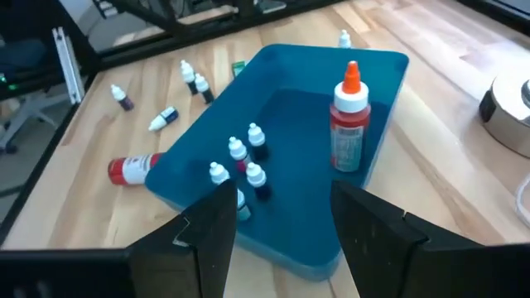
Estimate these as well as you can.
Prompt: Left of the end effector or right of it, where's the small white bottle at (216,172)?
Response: That's left.

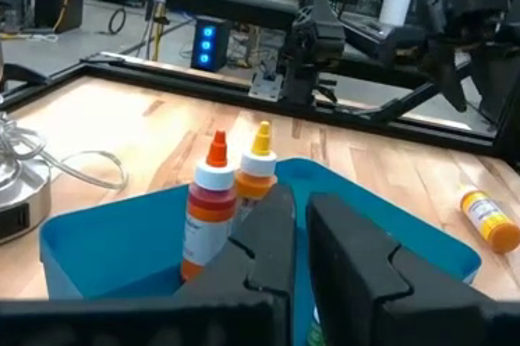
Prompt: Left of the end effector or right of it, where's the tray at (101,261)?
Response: That's left.

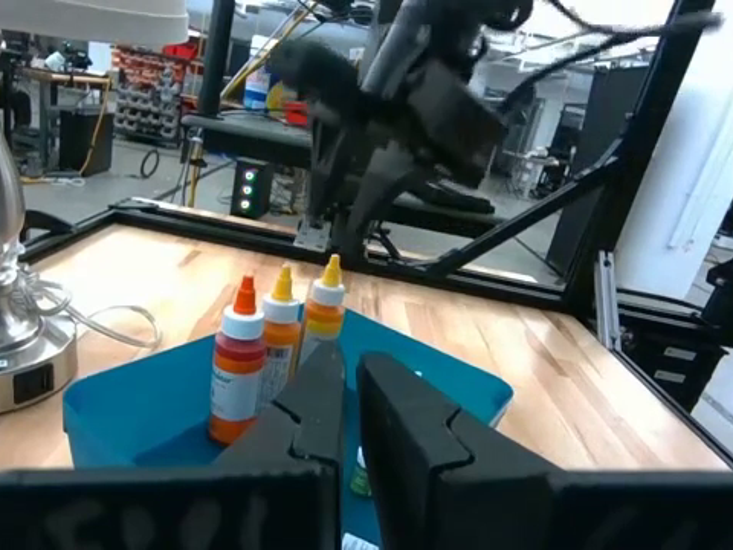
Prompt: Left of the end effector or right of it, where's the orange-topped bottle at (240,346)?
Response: That's left.

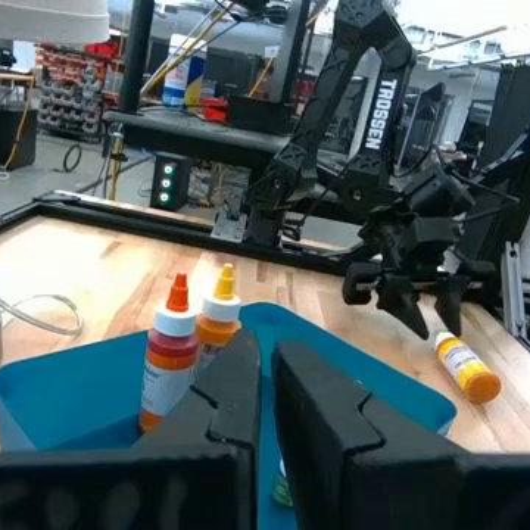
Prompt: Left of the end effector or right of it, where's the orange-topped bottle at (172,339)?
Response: That's left.

